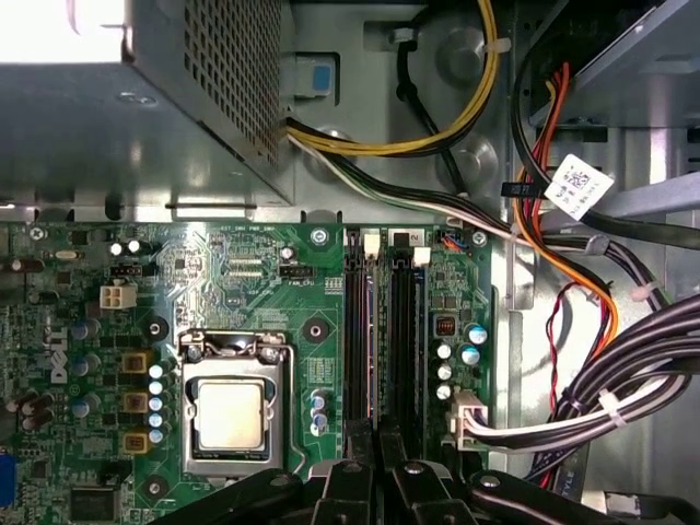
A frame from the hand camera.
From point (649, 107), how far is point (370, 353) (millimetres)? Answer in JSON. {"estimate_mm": 155}
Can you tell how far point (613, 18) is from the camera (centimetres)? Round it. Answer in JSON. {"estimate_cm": 13}
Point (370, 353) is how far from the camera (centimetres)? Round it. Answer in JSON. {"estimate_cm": 19}
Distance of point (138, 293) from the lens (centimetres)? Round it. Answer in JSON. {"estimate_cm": 20}
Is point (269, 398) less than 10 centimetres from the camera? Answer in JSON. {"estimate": false}
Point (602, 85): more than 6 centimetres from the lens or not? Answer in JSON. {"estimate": true}
